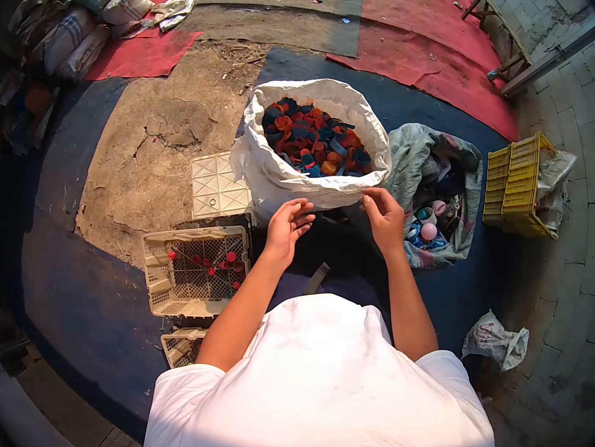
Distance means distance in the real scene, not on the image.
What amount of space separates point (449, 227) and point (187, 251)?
115.7 cm

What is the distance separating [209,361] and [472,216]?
3.199 ft

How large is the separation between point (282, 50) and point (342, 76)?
520 millimetres

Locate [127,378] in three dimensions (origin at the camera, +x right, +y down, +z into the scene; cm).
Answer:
(-173.3, 157.5, 158.0)

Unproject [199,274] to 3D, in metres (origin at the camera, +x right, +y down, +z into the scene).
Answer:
(-0.450, 0.236, 1.022)

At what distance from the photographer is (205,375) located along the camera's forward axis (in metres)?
0.292

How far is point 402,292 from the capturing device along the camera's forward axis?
0.410m

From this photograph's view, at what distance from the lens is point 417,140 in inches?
27.43

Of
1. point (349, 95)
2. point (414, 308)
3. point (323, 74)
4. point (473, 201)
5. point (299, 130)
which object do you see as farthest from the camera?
point (323, 74)

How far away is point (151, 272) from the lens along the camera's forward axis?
2.976 feet

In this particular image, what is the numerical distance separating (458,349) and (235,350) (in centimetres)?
202.6

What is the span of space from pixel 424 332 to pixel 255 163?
1.752 ft

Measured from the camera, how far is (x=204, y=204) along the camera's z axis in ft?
3.801

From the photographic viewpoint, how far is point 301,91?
20.67 inches

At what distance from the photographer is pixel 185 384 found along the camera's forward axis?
0.267 metres

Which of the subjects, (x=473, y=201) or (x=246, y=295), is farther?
(x=473, y=201)

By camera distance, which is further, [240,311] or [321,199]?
[321,199]

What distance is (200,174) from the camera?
117.6 centimetres

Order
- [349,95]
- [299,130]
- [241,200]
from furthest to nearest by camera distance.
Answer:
[241,200], [299,130], [349,95]

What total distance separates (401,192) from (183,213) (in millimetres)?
1334

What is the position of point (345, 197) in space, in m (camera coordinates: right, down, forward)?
(0.116, -0.062, 0.570)

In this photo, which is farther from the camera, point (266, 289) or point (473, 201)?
point (473, 201)

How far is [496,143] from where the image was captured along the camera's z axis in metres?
1.563
